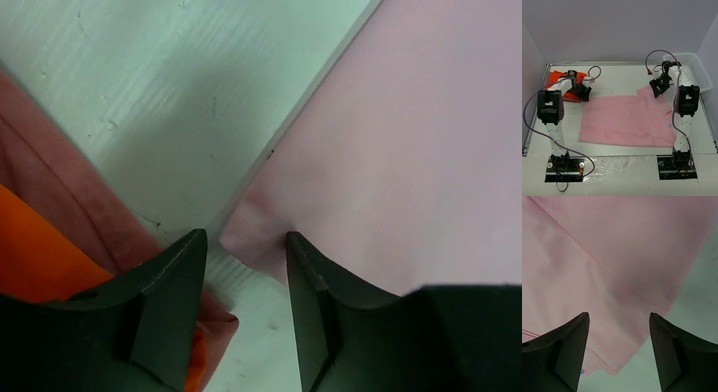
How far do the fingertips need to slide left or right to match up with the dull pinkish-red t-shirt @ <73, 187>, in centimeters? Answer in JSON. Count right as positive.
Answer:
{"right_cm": -6.8}
